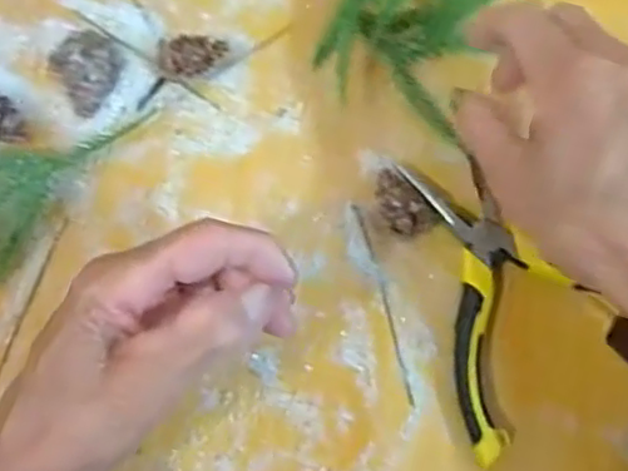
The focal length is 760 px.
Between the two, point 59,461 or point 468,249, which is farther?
point 468,249

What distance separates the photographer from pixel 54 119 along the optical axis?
0.382 m

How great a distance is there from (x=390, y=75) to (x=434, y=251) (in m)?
0.093

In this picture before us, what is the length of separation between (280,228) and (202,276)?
3.61 inches

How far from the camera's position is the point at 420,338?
1.198 ft

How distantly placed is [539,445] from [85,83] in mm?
281

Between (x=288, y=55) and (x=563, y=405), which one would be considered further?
(x=288, y=55)

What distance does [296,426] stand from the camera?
0.357 meters

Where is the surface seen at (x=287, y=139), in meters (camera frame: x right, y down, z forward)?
(-0.013, -0.049, 0.386)

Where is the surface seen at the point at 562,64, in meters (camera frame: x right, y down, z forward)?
(0.093, -0.064, 0.285)

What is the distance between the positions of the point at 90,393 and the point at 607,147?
0.199 m

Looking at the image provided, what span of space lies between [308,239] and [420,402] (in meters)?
0.094

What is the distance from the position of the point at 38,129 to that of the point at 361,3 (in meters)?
0.171

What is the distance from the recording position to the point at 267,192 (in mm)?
382

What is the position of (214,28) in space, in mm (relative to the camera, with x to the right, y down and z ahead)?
(-51, -108, 396)

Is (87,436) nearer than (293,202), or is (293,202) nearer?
(87,436)

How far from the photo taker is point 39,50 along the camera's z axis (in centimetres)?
39.2

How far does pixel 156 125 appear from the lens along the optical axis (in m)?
0.382

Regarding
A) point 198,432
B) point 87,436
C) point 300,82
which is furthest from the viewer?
point 300,82

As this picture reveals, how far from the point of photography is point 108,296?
26.7 centimetres

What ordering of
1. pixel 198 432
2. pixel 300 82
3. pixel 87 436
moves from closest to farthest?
pixel 87 436 → pixel 198 432 → pixel 300 82

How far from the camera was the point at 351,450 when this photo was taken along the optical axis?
1.165ft

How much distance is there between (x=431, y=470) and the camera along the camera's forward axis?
35.4 cm
